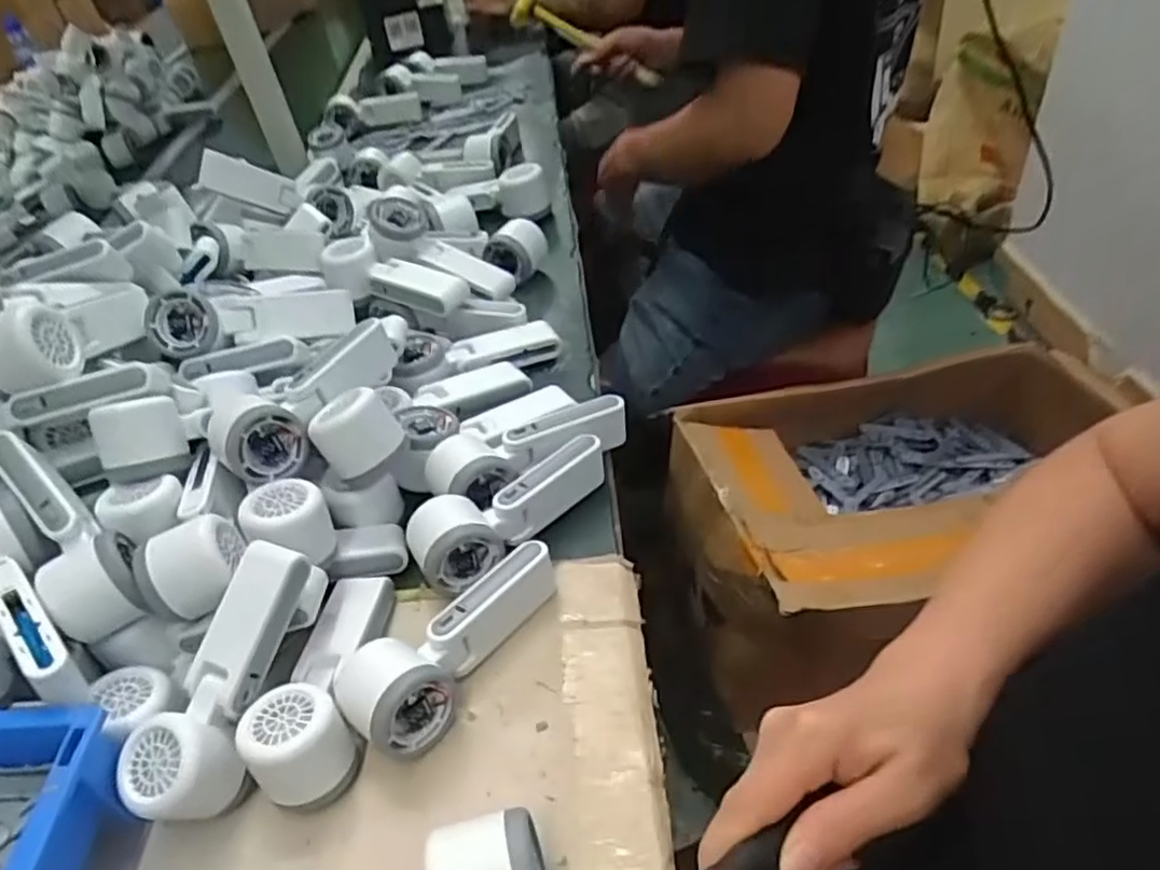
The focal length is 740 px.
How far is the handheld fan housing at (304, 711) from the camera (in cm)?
47.6
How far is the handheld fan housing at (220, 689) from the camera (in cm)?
45.4
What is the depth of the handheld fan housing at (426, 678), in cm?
47.3
